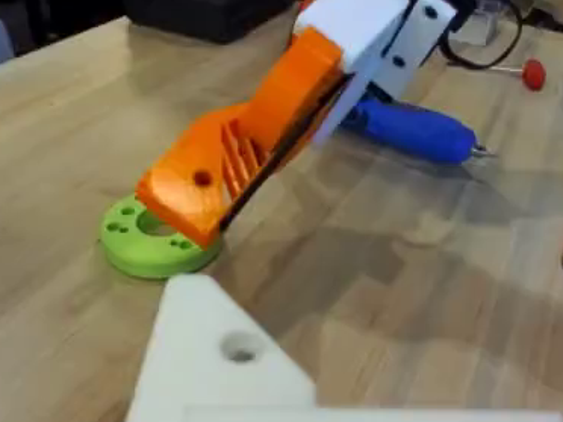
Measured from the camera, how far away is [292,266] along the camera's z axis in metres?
0.410

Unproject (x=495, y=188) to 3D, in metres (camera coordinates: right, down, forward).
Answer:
(0.200, -0.021, 0.503)

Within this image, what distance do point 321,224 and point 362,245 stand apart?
40 millimetres

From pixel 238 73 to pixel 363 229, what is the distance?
315 millimetres

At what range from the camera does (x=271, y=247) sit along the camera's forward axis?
0.426 meters

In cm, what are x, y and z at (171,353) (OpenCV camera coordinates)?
(-2.6, 3.4, 13.1)

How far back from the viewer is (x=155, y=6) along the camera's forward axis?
0.755m

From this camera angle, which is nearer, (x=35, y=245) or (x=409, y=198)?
(x=35, y=245)

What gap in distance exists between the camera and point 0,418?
30.8cm

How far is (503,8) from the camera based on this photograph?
0.762 metres

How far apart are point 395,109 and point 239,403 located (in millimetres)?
450

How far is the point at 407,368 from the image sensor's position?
0.341 metres

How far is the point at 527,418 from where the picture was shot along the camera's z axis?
3.99 inches

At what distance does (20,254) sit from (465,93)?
518mm

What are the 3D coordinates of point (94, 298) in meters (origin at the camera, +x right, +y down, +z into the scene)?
(-0.126, 0.059, 0.379)

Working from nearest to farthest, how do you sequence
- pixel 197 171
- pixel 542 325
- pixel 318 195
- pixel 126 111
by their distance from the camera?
1. pixel 197 171
2. pixel 542 325
3. pixel 318 195
4. pixel 126 111

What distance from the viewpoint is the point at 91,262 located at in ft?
1.336

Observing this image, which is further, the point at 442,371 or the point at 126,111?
the point at 126,111

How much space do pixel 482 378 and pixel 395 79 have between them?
191 millimetres

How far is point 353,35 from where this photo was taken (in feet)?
0.811

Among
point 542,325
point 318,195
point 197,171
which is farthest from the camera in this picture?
point 318,195

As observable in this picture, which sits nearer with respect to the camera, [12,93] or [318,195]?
[318,195]

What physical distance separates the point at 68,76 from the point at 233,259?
366 millimetres
